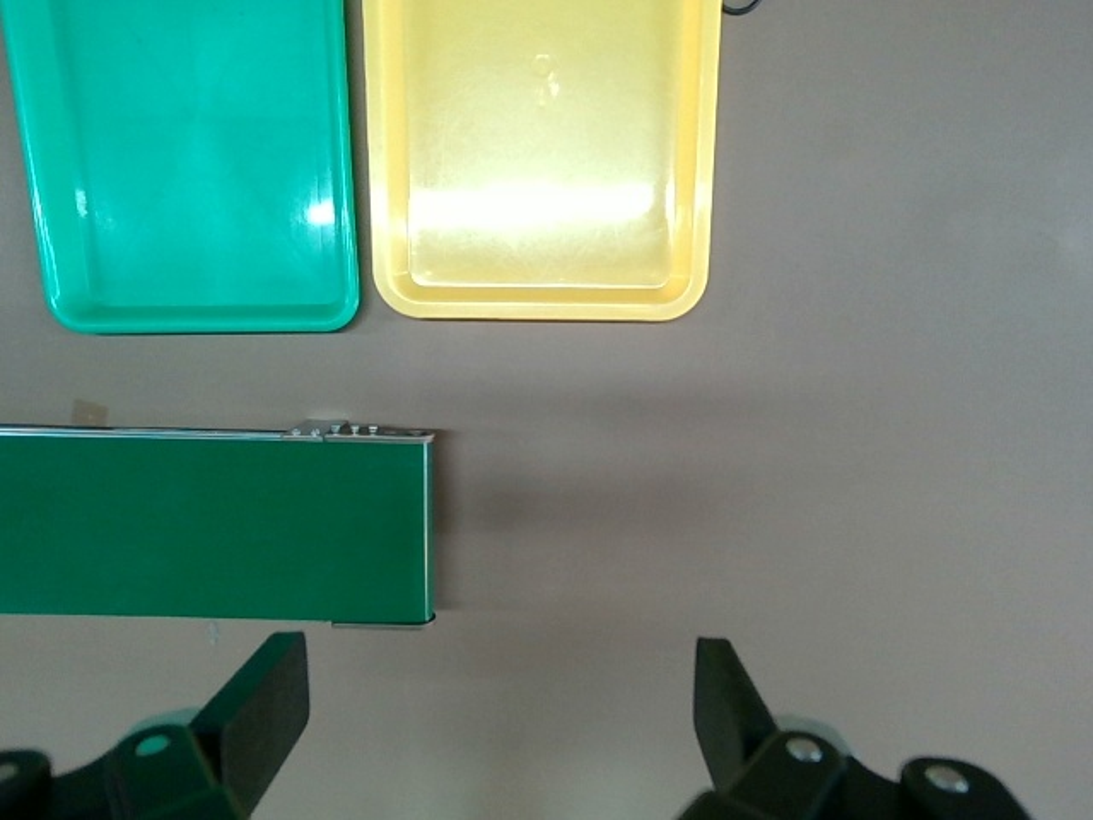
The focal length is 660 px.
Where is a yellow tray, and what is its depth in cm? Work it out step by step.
Position in the image: (540, 132)
Opposite edges: (369, 160), (713, 160)
Apparent size = 713 - 369 = 344 px
Actual size ≈ 26.4 cm
Distance from the camera = focal length · actual size / apparent size = 660 · 26.4 / 344 = 50.7 cm
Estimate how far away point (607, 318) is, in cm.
53.2
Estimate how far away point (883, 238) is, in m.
0.542
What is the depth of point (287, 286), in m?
0.549
